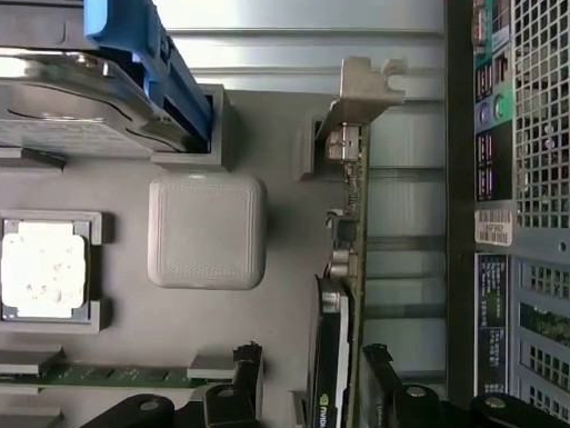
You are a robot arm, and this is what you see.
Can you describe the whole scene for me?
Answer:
Various computer parts rest in gray holders on a gray surface, including a graphics card standing on edge, a square chip and a green circuit board. On the right is a metal computer case with ports and perforated panels, and a metal drive with a blue plastic piece sits at the upper left. Two black gripper fingers reach in from the bottom on either side of the graphics card.
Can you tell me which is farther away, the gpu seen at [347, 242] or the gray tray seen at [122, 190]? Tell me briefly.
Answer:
The gray tray sits farther back.
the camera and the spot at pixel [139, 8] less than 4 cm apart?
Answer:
no
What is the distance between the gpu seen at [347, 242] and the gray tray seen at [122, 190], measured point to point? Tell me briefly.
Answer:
roughly 13.7 cm
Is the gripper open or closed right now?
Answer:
It is open.
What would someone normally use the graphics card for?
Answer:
It is normally used to process and output images and video for a computer.
